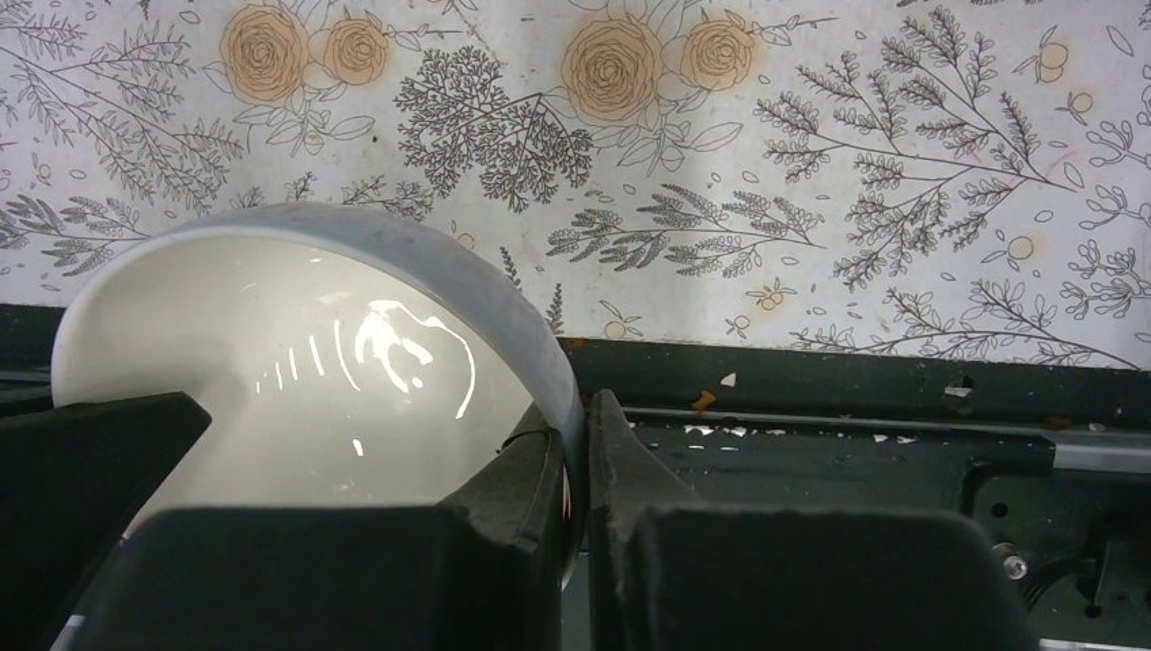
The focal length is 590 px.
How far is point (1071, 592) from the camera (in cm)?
23.4
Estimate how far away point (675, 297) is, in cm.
24.2
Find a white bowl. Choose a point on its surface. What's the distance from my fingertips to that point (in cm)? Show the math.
Where the fingertips would meet: pixel (577, 404), depth ≈ 14.9 cm
White bowl: pixel (365, 356), depth ≈ 16.1 cm
Forward = object depth - fingertip depth = 16.1 - 14.9 = 1.2 cm
Right of the fingertips ≈ -5.8 cm
Down from the fingertips ≈ -1.2 cm
Distance = √(forward² + right² + down²) = √(1.2² + (-5.8)² + (-1.2)²) = 6.0 cm
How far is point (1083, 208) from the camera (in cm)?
21.9
